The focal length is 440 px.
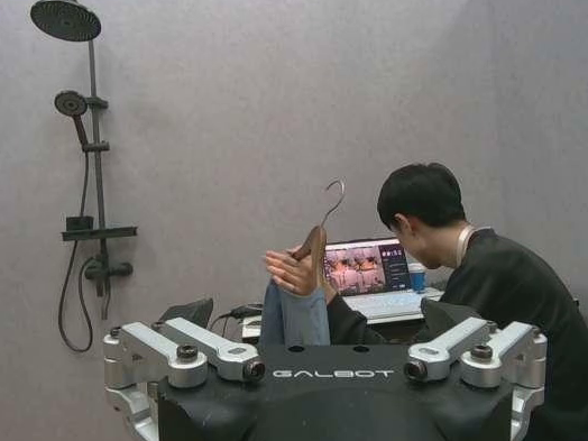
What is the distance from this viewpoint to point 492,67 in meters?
2.01

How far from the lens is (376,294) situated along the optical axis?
1720 mm

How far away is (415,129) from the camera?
1.98 metres

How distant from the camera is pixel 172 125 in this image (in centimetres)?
188.1

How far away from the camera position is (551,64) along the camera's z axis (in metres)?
1.62

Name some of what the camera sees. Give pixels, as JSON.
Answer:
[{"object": "wooden hanger", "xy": [317, 235]}]

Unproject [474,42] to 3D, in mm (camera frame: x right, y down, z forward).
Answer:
(839, -832, 1997)

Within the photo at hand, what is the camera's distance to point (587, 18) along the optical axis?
1.43 meters

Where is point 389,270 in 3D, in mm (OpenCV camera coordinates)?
(384, 201, 1757)

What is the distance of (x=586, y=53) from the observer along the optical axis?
57.21 inches

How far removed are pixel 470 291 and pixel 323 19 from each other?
149.8 centimetres

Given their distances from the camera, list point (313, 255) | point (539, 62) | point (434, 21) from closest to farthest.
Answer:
1. point (313, 255)
2. point (539, 62)
3. point (434, 21)

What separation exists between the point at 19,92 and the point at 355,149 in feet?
4.76

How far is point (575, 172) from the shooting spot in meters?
1.55

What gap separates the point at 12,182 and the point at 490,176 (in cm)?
209.5

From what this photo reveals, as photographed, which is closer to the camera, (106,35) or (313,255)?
(313,255)

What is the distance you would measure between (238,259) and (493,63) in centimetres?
147.5

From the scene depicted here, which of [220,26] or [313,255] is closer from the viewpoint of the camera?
[313,255]
